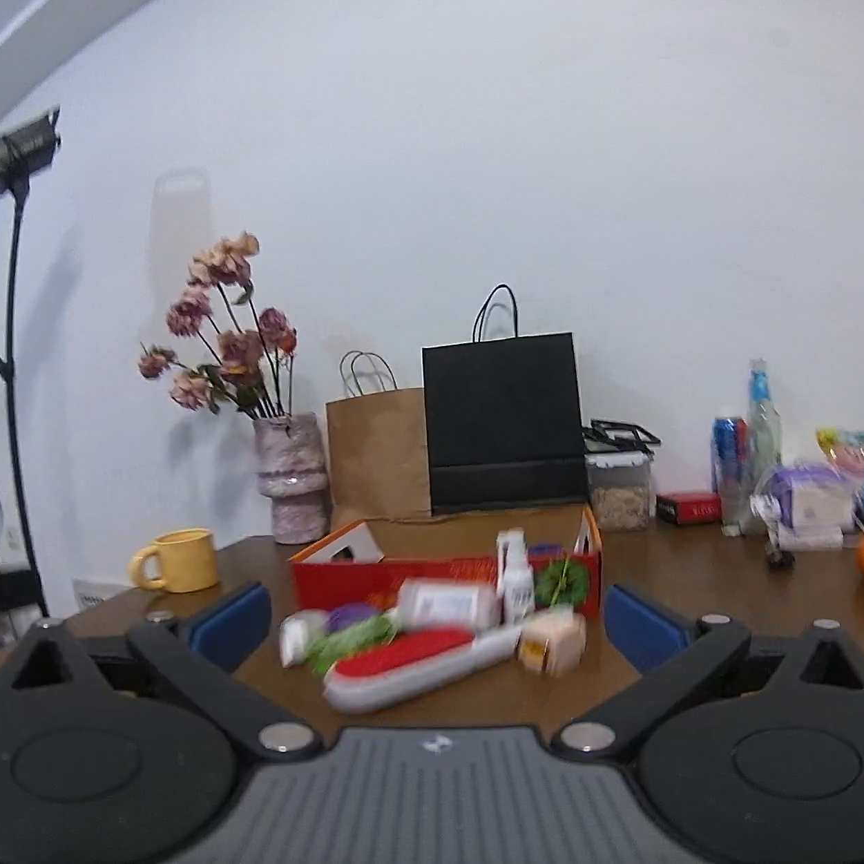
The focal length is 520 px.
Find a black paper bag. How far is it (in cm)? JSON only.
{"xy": [501, 423], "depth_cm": 81.5}
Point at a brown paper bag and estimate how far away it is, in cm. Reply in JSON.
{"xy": [377, 457], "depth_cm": 91.5}
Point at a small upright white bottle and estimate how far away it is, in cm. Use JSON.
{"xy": [513, 578], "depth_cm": 46.2}
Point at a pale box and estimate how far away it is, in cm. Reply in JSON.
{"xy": [553, 640], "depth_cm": 38.3}
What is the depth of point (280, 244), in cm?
98.6
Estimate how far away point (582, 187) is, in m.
0.83
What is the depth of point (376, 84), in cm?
89.5
